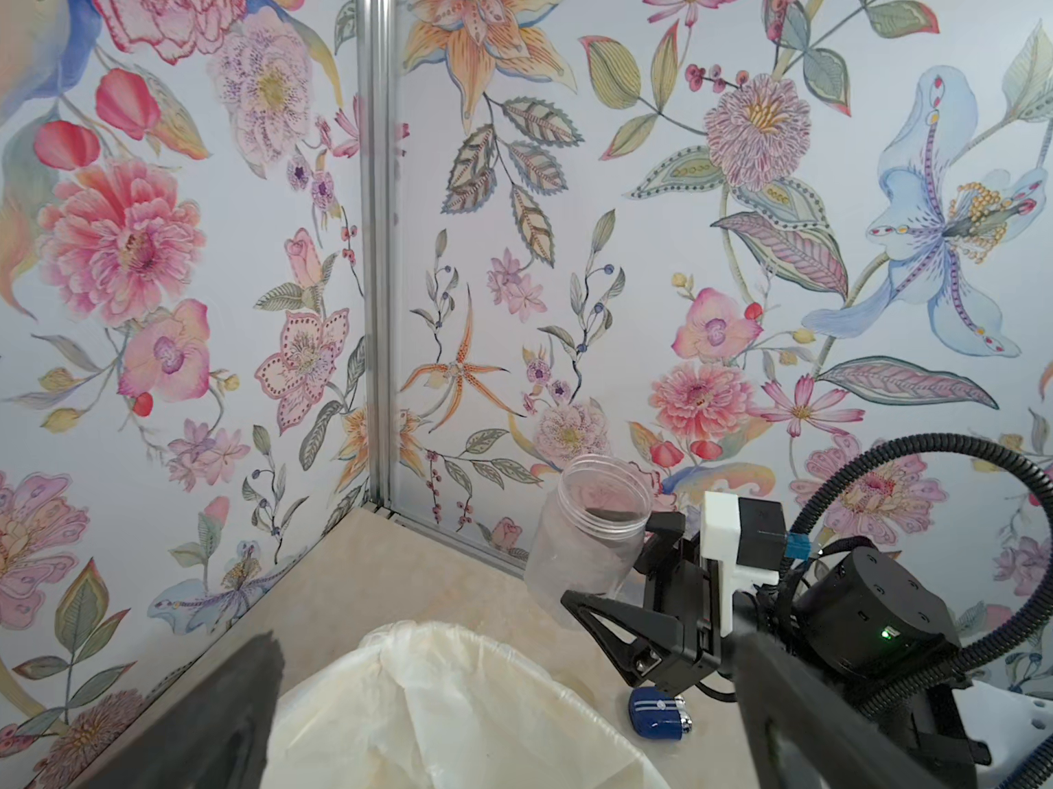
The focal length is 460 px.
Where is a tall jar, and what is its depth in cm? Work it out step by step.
Pixel: (600, 501)
Edges: (540, 517), (633, 563)
Span in the image = √((633 - 540)² + (563 - 517)²) = 104 px
Actual span ≈ 7.1 cm
Distance from the camera = focal length · actual span / span in the image = 460 · 7.1 / 104 = 31.4 cm
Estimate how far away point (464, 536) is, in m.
0.865
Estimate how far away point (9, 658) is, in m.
0.385
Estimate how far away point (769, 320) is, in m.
0.531
